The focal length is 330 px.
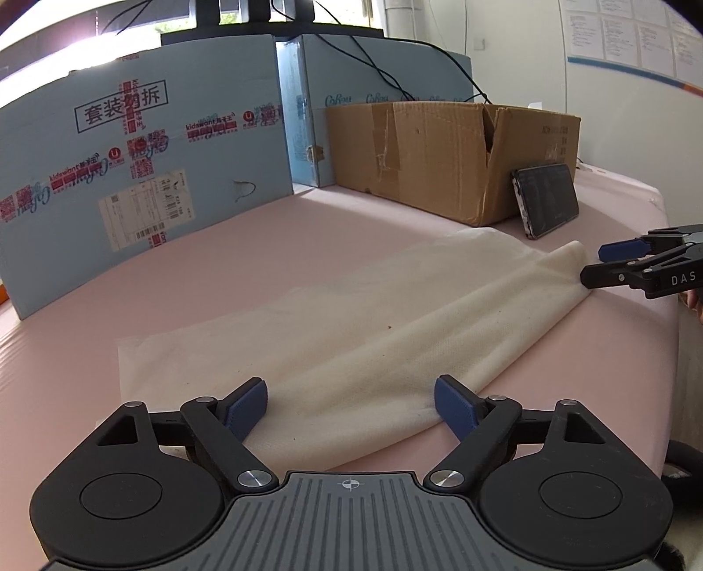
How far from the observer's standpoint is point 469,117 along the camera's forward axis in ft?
0.896

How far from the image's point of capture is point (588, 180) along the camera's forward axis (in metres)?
0.575

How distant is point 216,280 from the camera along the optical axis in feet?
0.953

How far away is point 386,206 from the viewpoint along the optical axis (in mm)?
426

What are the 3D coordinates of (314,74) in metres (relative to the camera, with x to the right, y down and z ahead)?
(-0.062, -0.374, 0.436)

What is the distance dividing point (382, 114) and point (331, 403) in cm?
36.7

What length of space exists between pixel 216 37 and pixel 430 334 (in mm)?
487

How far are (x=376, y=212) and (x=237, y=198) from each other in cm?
20.9

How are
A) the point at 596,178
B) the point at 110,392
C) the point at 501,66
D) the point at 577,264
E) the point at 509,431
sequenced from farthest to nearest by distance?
the point at 501,66 → the point at 596,178 → the point at 577,264 → the point at 110,392 → the point at 509,431

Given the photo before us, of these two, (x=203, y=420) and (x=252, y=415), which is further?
(x=252, y=415)

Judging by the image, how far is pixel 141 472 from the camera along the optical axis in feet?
0.179

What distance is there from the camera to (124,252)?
359 mm

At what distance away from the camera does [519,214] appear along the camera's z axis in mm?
363

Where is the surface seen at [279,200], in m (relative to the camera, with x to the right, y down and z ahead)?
(-0.117, -0.165, 0.495)

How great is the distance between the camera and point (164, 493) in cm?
5.1

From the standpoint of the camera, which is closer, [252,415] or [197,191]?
[252,415]

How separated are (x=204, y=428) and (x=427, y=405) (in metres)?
0.105
